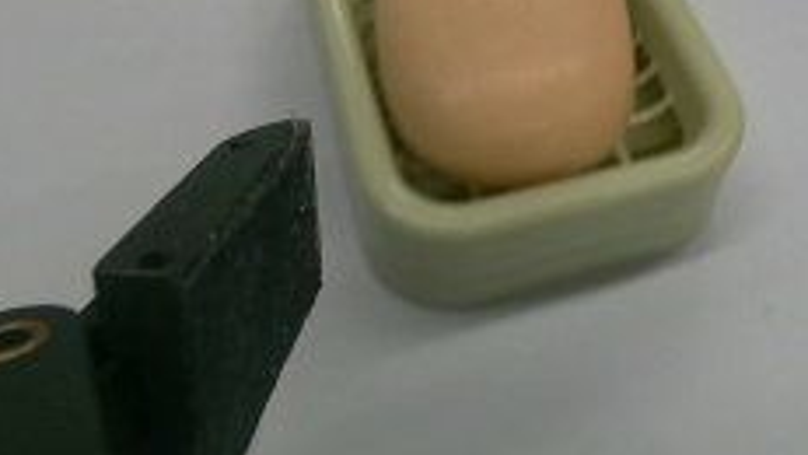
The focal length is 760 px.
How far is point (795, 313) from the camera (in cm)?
17.4
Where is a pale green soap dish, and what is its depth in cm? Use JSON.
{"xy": [466, 246], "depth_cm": 15.0}
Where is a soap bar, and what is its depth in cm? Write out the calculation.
Pixel: (501, 8)
Endpoints: (376, 26), (627, 26)
Size in pixels = 627 - 376 = 251 px
Physical size: about 5.6 cm
Depth = focal length * physical size / size in pixels = 760 * 5.6 / 251 = 17.0 cm
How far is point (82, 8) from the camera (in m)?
0.213
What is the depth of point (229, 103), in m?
0.198
